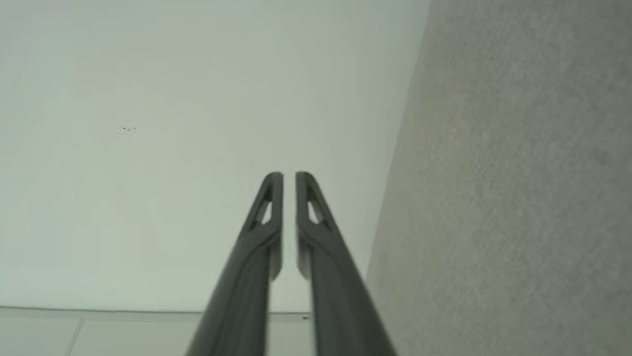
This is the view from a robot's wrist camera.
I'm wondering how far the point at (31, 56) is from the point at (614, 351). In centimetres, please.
It comes to 68.8 cm.
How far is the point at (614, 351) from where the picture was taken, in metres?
About 0.143 m.
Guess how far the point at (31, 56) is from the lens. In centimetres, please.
44.1 cm.
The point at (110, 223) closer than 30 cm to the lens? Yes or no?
no
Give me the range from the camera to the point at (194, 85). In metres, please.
Maybe 0.493 m.
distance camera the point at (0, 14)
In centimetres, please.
About 40.7 cm from the camera.
